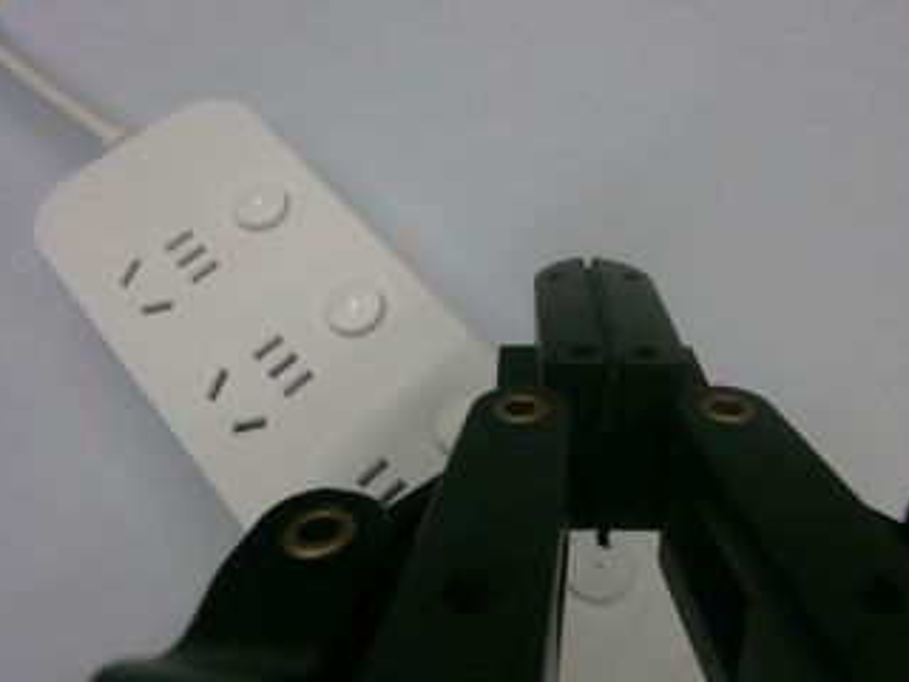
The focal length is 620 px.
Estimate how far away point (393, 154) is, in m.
0.214
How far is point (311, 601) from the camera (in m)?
0.053
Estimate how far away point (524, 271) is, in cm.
19.5
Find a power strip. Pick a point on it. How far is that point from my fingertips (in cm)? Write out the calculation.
Where the fingertips would meet: at (600, 352), depth ~ 11.2 cm
Power strip: at (308, 367), depth ~ 15.0 cm
Ahead = object depth - fingertip depth = 15.0 - 11.2 = 3.8 cm
Right of the fingertips ~ -6.8 cm
Down from the fingertips ~ 0.4 cm
Straight-line distance = sqrt(ahead**2 + right**2 + down**2) = sqrt(3.8**2 + (-6.8)**2 + 0.4**2) = 7.8 cm
